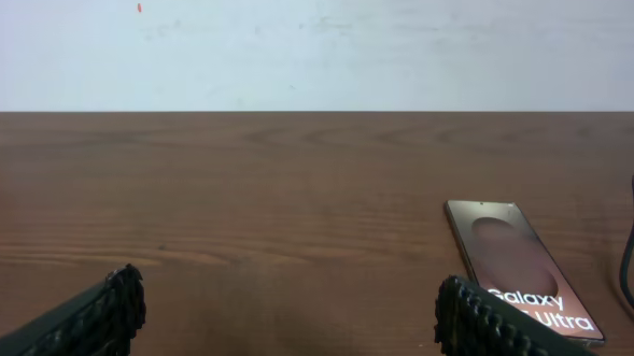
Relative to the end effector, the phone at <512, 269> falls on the right.
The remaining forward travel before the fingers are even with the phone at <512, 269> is 6.8 inches.
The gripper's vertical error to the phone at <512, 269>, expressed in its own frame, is 5.7 inches down.
